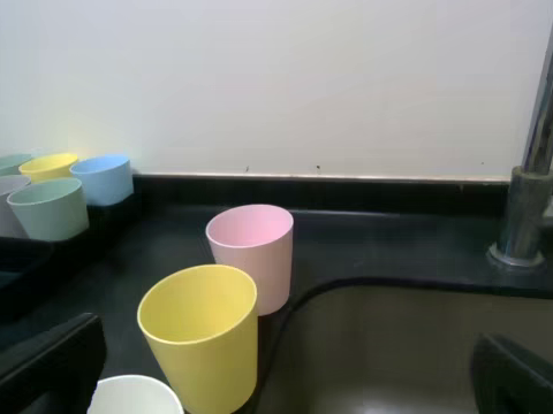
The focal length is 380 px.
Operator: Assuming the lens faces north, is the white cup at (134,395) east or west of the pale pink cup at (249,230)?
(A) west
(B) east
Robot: (A)
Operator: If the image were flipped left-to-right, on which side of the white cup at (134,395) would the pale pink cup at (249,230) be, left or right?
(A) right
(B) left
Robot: (B)
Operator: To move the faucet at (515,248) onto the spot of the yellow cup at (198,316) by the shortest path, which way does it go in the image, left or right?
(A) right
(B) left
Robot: (B)
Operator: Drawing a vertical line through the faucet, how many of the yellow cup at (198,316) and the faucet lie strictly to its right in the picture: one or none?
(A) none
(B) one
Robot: (A)
